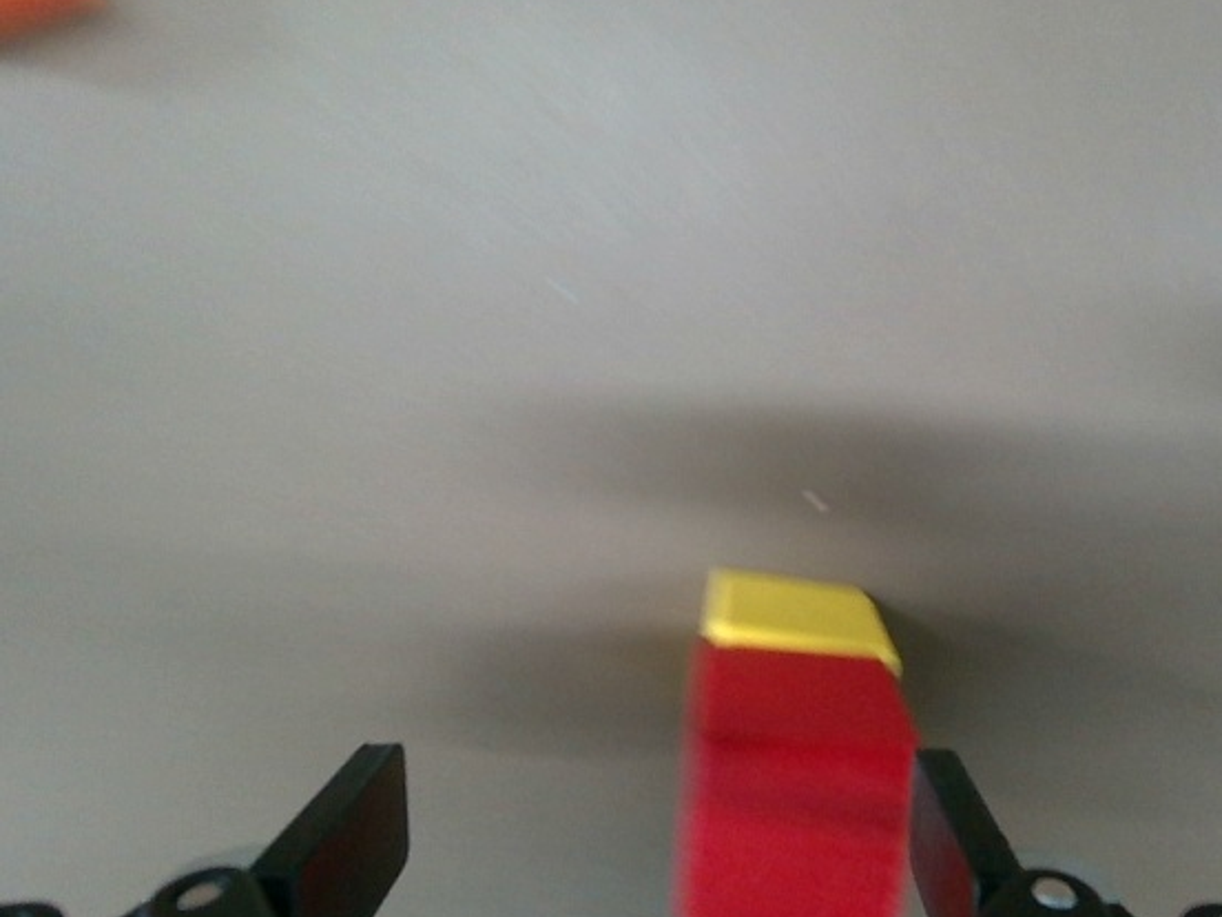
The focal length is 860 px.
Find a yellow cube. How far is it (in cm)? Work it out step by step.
Position in the image: (760, 610)
Edge pixels: (704, 603), (885, 632)
Apparent size = sqrt((885 - 704)**2 + (632 - 603)**2) = 183 px
True size ~ 5.3 cm
Depth = focal length * true size / apparent size = 860 * 5.3 / 183 = 24.9 cm
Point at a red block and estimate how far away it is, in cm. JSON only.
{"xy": [800, 754], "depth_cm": 18.3}
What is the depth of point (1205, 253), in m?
0.255
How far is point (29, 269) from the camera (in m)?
0.261
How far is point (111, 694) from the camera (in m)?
0.287
